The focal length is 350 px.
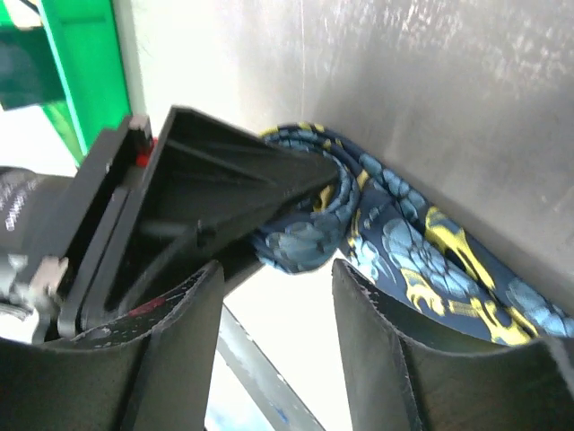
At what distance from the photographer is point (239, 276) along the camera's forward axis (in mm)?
165

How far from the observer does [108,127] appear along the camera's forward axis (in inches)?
5.54

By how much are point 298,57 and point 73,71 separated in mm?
262

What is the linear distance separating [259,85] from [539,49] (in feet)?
0.47

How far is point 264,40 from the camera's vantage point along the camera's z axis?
0.623 ft

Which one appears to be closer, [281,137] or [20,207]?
[20,207]

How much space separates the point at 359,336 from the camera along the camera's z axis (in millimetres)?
100

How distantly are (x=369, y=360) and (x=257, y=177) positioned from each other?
9.2cm

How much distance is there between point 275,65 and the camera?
19.0 centimetres

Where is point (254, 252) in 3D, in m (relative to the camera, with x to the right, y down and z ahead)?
(-0.015, 0.016, 0.166)

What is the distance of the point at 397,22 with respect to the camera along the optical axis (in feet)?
0.43

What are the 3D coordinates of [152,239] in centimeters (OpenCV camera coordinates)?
(-4.8, 0.7, 12.4)

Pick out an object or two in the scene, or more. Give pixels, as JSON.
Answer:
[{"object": "tie", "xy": [404, 260]}]

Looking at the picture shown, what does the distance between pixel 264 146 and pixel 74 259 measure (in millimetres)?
92

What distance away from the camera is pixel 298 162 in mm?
166

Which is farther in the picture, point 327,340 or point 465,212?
point 327,340

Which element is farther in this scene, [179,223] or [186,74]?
[186,74]

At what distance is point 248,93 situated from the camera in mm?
218
